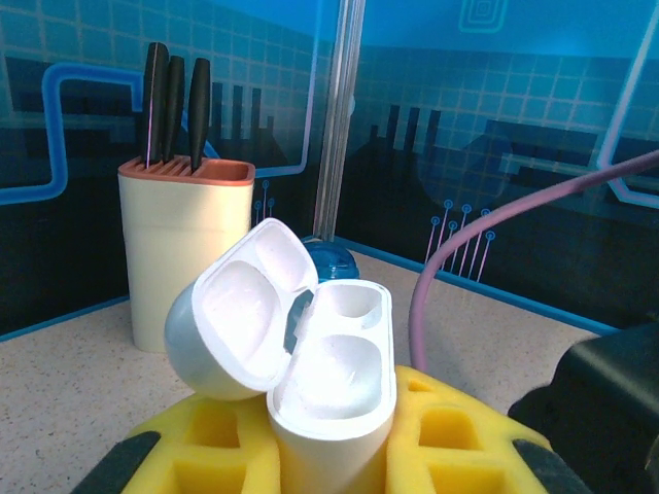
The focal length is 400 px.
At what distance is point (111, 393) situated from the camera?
382mm

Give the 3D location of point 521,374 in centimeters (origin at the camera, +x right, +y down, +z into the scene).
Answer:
(23.9, 15.9, 49.4)

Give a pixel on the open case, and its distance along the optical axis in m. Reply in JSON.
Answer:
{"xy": [335, 376], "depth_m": 0.071}

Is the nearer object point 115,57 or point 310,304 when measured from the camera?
point 310,304

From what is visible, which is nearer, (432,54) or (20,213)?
(20,213)

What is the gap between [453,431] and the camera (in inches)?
2.75

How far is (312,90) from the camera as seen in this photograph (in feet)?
2.63

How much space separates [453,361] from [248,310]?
1.576 feet

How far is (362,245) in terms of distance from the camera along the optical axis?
36.07 inches

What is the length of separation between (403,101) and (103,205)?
57.0 centimetres

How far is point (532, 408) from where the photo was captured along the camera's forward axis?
15.3cm

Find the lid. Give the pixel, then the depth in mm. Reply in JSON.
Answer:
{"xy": [247, 319], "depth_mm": 72}

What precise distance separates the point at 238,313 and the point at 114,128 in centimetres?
53.3

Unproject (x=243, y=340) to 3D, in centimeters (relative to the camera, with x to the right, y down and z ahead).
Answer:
(-1.4, 1.6, 6.7)

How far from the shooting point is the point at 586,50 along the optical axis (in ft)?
2.02

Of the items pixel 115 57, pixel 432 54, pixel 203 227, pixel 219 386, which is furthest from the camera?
pixel 432 54

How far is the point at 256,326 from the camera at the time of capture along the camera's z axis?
73 millimetres

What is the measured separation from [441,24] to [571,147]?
1.049 feet

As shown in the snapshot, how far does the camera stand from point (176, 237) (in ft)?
1.31
